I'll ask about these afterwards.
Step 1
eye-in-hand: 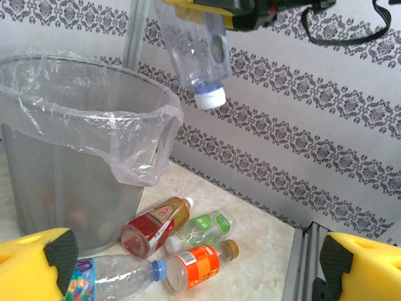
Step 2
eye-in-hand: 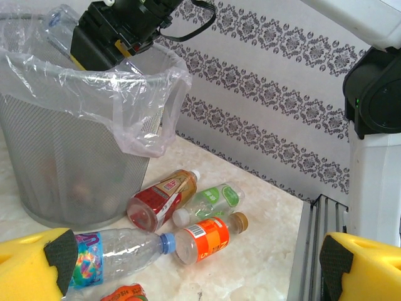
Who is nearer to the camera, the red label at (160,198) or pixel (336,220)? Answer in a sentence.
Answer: Looking at the red label at (160,198) and pixel (336,220), the camera sits closer to the red label at (160,198).
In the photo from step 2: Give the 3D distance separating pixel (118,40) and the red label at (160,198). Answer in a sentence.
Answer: The direct distance between pixel (118,40) and the red label at (160,198) works out to 10.1 inches.
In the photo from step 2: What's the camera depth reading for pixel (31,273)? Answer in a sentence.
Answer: The z-distance from the camera to pixel (31,273) is 2.8 inches.
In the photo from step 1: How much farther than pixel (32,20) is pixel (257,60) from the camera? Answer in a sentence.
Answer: The depth gap between pixel (32,20) and the farther pixel (257,60) is 5.0 inches.
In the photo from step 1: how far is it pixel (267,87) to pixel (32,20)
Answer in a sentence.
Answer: Going straight from pixel (267,87) to pixel (32,20) covers 22.6 inches.
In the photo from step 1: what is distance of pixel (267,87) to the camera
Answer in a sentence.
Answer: Pixel (267,87) appears at a camera distance of 26.1 inches.
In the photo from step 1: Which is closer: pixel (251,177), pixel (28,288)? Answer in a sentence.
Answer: Of pixel (28,288) and pixel (251,177), the one nearer the lens is pixel (28,288).
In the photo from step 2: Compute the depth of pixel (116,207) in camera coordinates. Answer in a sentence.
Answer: The depth at pixel (116,207) is 16.4 inches.
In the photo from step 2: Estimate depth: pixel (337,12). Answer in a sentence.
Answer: Seen from the camera, pixel (337,12) lies at a depth of 9.3 inches.
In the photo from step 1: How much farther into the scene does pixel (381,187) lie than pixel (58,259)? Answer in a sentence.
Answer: Taking pixel (58,259) as the reference, pixel (381,187) is farther away by 20.8 inches.
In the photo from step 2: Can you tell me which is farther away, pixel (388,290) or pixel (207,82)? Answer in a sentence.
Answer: Of pixel (388,290) and pixel (207,82), the one with the larger depth is pixel (207,82).
